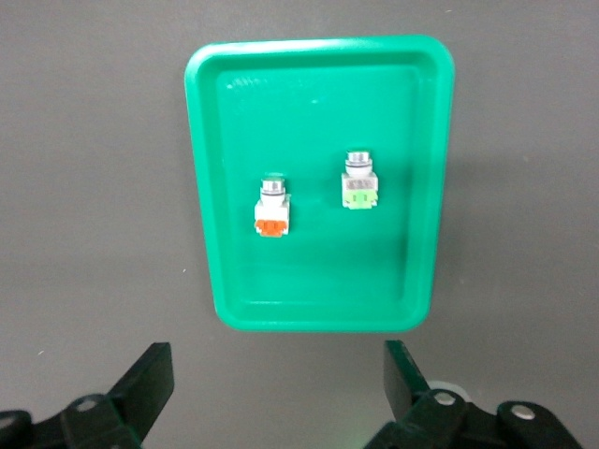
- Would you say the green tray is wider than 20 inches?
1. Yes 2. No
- 2
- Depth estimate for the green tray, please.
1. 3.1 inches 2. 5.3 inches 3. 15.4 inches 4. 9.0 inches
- 3
